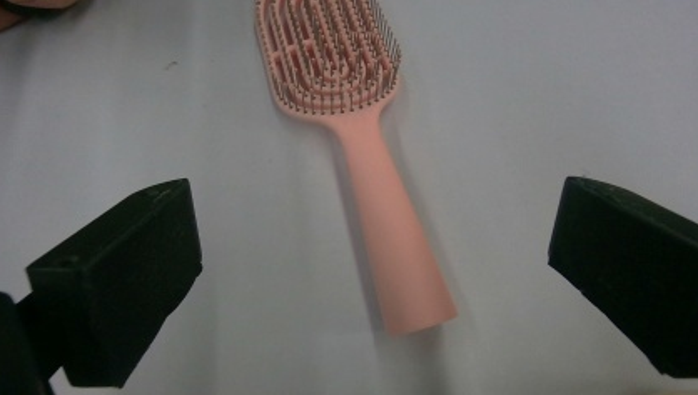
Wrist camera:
distance the hairbrush @ [363, 165] to the spot at pixel [463, 295]:
7.8 cm
the hairbrush @ [363, 165] depth:
17.1 cm
depth of the spot at pixel [399, 245]:
15.1 cm
farther object (the spot at pixel [136, 84] | the spot at pixel [463, 295]):
the spot at pixel [136, 84]
the spot at pixel [424, 202] distance from viewpoint:
18.9 cm
camera range to the spot at pixel [364, 312]:
16.7 cm
depth of the spot at pixel [419, 157]:
19.9 cm
the spot at pixel [423, 124] camera depth:
20.7 cm
